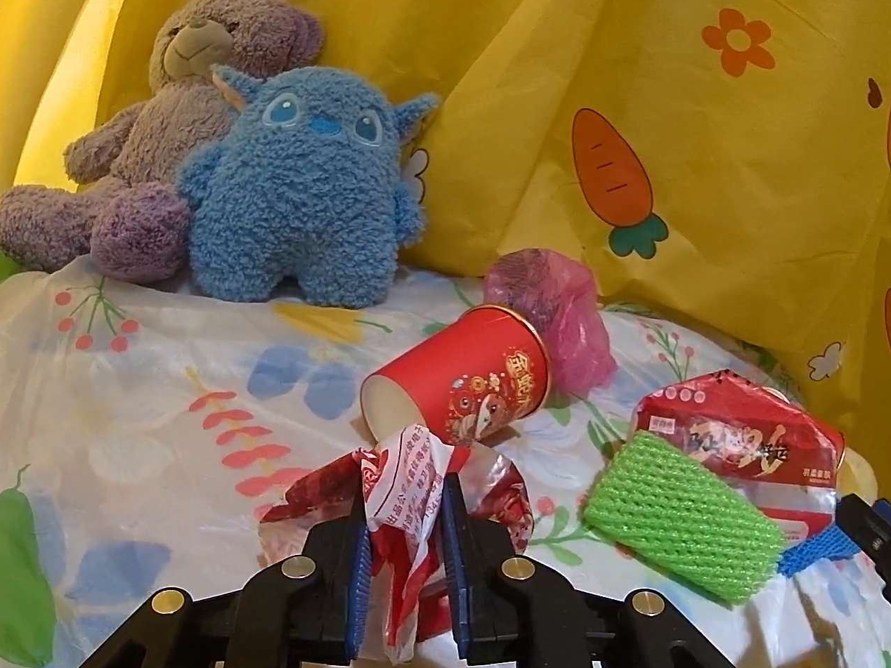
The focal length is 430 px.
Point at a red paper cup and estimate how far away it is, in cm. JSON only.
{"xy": [471, 385], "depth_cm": 19.7}
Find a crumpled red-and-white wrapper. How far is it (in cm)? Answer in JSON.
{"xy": [414, 470], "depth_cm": 11.2}
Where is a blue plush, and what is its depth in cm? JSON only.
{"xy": [295, 189], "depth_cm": 27.2}
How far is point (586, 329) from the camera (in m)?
0.266
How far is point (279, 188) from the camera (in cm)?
26.9
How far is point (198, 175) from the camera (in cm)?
26.7
